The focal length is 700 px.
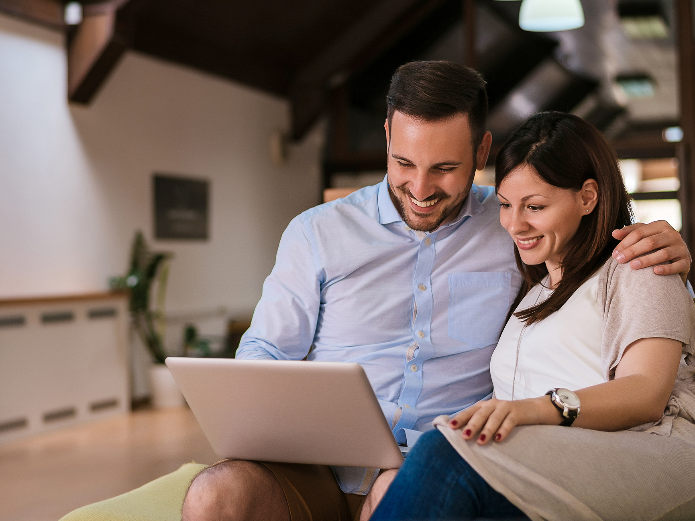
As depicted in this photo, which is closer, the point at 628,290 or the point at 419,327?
the point at 628,290

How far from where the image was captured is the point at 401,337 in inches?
65.7

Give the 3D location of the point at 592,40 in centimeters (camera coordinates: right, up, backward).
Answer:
(219, 196, -620)

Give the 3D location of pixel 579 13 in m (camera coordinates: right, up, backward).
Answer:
(1.50, 1.60, -4.50)

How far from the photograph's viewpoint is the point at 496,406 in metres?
1.03

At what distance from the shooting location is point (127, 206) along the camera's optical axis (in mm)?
5280

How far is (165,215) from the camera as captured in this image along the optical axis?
18.4ft

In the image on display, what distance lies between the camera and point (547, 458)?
100 cm

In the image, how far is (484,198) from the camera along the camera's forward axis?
72.7 inches

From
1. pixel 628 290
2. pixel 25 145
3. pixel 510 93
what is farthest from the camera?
pixel 510 93

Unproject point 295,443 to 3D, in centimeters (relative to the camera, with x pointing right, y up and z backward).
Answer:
(-9, -33, -127)

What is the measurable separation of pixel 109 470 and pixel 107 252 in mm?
2057

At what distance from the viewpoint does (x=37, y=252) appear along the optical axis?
15.2 feet

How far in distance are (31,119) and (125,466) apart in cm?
240

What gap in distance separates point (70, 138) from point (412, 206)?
12.6ft

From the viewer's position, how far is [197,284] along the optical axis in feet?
19.7

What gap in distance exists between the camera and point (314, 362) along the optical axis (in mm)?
1084

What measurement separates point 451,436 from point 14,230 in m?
4.16

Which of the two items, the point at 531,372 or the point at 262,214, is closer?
the point at 531,372

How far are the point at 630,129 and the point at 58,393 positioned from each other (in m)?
5.02

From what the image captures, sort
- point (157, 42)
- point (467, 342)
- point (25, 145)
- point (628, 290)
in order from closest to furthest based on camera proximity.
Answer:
point (628, 290), point (467, 342), point (25, 145), point (157, 42)

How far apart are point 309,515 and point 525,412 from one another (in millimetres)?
554

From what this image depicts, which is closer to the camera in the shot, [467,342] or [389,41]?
[467,342]
